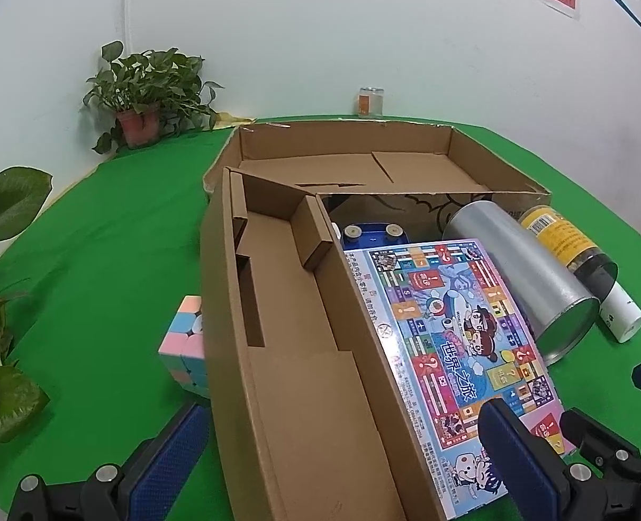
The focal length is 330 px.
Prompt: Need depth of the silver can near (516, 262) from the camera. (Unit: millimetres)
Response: 241

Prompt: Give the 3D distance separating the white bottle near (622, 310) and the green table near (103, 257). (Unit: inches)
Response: 24.4

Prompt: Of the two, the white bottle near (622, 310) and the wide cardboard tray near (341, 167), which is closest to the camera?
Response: white bottle

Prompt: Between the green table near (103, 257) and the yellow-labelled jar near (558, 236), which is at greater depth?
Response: green table

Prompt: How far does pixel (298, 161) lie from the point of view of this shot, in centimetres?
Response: 61.6

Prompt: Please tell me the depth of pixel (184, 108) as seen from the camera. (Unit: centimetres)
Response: 96.8

